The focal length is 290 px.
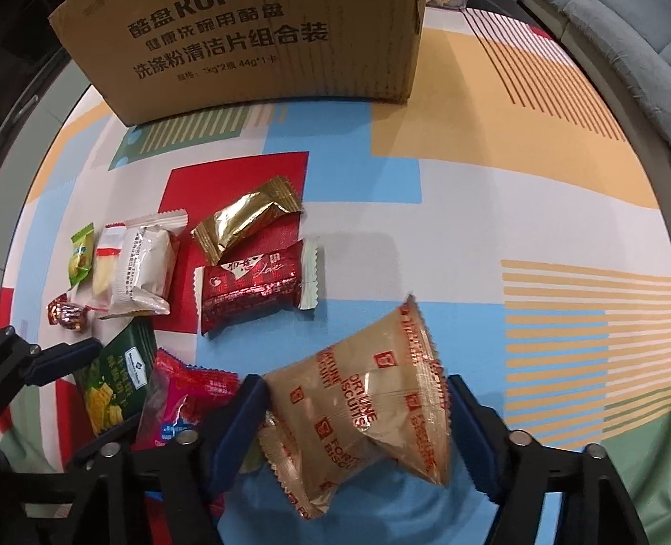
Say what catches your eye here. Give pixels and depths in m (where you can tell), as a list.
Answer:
- tan biscuit bag (364, 408): 0.077 m
- patterned worktop (516, 171): 0.142 m
- red packet (255, 285): 0.116 m
- brown cardboard box (255, 38)

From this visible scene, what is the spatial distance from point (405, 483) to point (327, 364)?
0.072m

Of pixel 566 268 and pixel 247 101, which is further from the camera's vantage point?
pixel 247 101

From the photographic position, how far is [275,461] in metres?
0.092

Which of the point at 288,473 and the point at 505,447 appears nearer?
the point at 505,447

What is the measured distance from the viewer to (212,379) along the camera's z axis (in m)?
0.106

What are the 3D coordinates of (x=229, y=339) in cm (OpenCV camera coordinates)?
(-5.0, 3.1, 12.9)

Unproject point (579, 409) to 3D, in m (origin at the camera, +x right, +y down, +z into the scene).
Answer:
(0.127, 0.068, 0.100)

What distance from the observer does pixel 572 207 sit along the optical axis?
0.133 m

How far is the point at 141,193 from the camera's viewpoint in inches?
6.51

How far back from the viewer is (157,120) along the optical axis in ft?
0.616

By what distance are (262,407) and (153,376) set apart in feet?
0.194

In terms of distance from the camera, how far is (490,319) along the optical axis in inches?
4.73

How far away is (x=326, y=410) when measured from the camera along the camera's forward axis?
8.3cm

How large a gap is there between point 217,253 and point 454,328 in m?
0.116

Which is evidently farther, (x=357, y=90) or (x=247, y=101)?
(x=247, y=101)

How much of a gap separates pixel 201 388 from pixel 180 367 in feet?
0.058

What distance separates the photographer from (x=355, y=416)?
0.077 meters
